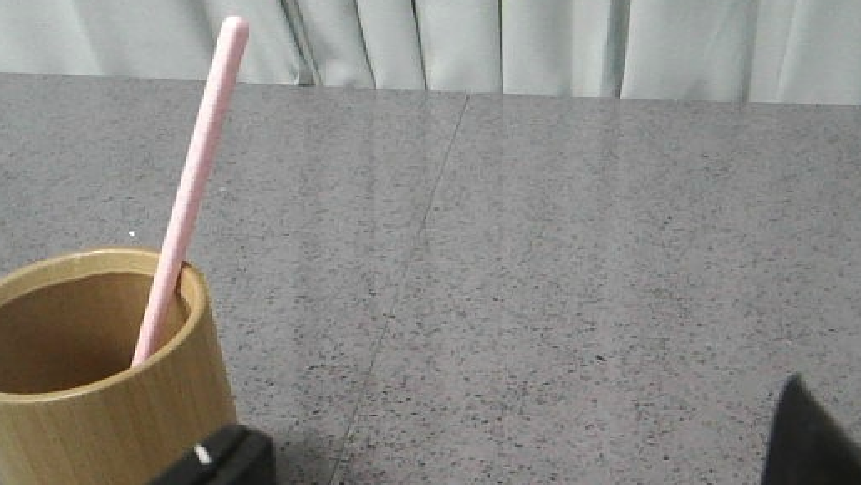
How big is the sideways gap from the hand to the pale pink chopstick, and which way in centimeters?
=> left 9.0
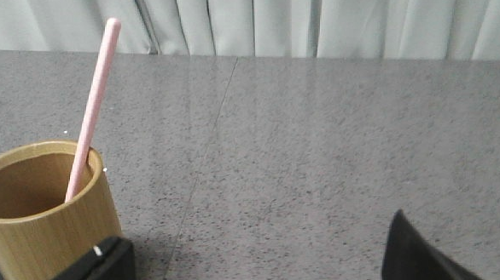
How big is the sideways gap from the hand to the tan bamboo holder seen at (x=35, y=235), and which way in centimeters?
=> left 12.7
